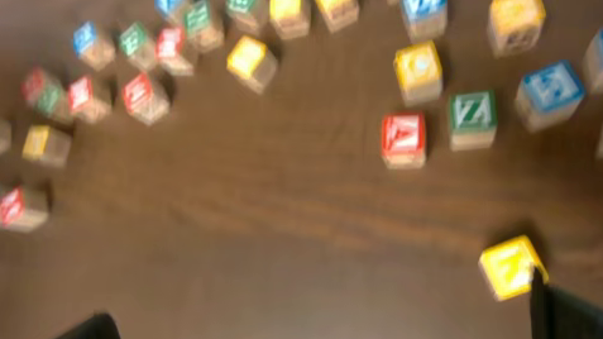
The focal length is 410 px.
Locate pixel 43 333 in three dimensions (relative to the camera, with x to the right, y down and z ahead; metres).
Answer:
(-0.254, 0.161, 0.401)

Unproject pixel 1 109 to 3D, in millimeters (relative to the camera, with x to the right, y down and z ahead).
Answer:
(-380, -76, 530)

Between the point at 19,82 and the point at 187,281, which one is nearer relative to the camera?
the point at 187,281

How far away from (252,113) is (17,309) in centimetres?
31.8

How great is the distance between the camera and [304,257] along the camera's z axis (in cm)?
33.2

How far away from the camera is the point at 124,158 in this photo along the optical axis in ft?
1.417

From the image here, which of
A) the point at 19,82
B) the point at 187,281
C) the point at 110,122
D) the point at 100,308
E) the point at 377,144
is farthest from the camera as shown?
the point at 19,82

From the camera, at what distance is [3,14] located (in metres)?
0.593

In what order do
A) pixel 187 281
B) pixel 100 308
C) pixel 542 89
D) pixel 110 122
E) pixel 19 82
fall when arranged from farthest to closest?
1. pixel 19 82
2. pixel 110 122
3. pixel 100 308
4. pixel 187 281
5. pixel 542 89

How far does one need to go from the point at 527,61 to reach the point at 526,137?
6.4 centimetres

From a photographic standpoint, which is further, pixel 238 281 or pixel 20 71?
pixel 20 71

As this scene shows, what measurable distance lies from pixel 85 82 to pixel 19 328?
260 mm

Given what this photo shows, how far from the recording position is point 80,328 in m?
0.083

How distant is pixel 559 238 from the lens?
0.273m

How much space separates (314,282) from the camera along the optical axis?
32.3cm

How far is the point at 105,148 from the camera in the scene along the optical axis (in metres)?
0.446

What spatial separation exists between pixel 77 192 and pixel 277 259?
0.807 ft

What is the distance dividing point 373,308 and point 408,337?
0.105 ft

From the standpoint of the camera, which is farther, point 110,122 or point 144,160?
point 110,122

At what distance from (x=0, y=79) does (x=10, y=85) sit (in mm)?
26

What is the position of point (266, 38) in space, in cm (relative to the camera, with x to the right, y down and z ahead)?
(-3.5, -13.0, 41.4)

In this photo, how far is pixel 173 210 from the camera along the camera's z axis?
1.281ft

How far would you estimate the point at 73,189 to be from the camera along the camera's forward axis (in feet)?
1.457
